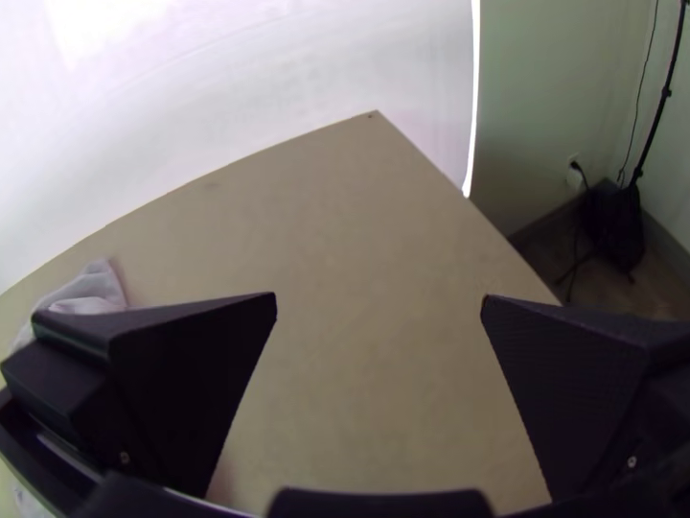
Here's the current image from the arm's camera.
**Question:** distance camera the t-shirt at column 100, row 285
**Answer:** 38 cm

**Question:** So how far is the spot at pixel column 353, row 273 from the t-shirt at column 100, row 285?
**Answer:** 37 cm

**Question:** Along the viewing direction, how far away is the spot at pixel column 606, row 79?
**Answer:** 73 cm

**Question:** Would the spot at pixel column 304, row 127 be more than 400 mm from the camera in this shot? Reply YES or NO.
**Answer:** YES

